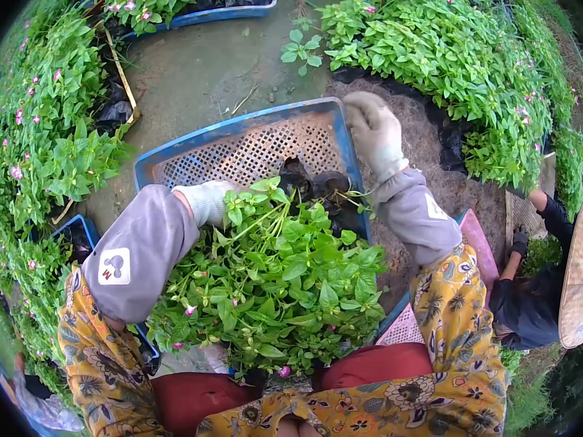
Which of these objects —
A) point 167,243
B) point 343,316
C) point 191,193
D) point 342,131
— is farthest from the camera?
point 342,131

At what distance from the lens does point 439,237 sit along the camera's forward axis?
0.263 metres

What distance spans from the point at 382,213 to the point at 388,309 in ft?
1.116

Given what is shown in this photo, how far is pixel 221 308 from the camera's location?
25.4cm

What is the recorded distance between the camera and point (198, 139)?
0.364 m

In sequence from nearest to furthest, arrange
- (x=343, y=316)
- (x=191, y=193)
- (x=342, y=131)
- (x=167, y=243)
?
(x=167, y=243) → (x=191, y=193) → (x=343, y=316) → (x=342, y=131)

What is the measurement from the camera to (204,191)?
27.5 cm

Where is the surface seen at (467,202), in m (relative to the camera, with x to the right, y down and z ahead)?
(0.510, -0.042, 0.502)

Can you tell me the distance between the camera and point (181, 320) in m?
0.243

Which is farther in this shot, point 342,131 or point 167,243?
point 342,131

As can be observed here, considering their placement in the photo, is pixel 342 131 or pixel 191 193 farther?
pixel 342 131

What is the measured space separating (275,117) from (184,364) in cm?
70.2

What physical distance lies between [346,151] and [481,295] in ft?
1.057

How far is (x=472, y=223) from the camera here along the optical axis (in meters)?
0.464

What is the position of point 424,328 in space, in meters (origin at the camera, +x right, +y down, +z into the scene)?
(0.153, 0.130, 0.203)

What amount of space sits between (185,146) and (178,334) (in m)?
0.324

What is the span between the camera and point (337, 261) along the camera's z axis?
25.2cm

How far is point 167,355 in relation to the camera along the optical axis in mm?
507

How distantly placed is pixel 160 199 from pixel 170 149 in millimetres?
199

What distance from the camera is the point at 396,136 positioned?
280mm

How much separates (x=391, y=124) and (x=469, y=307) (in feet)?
0.877

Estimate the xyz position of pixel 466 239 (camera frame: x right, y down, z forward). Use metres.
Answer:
(0.517, 0.066, 0.514)
